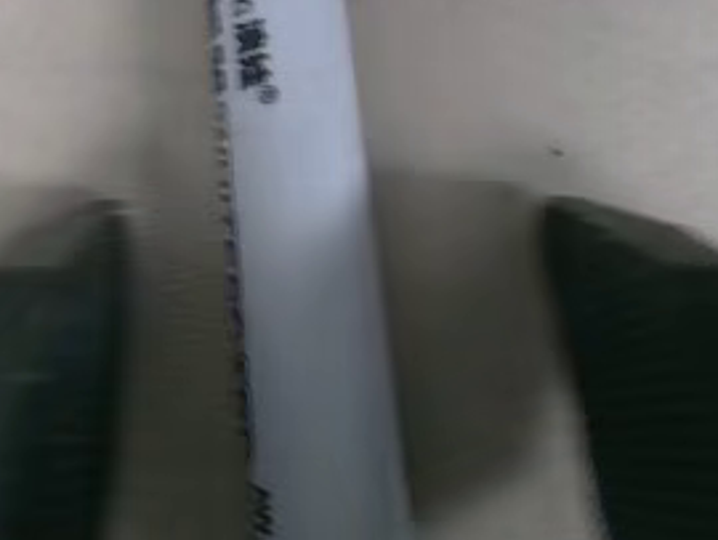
Q1. Depth of pixel (267, 232) from the viewer, in m?
A1. approximately 0.097 m

Q2. Distance of pixel (272, 216) from camera < 0.05 m?
A2. nope

Q3. Could you estimate how far pixel (602, 222) is from the camera, in m?
A3. approximately 0.099 m

Q4. Tell me the distance from the camera to pixel (501, 333). I need it in m.
A4. approximately 0.108 m

Q5. 0.045 m — is pixel (522, 395) closer than that to the camera?
A5. nope

Q6. How far back from the lens is pixel (368, 434), in m?
A6. approximately 0.094 m

Q7. distance camera pixel (352, 506)
I need it in m.
A7. approximately 0.092 m

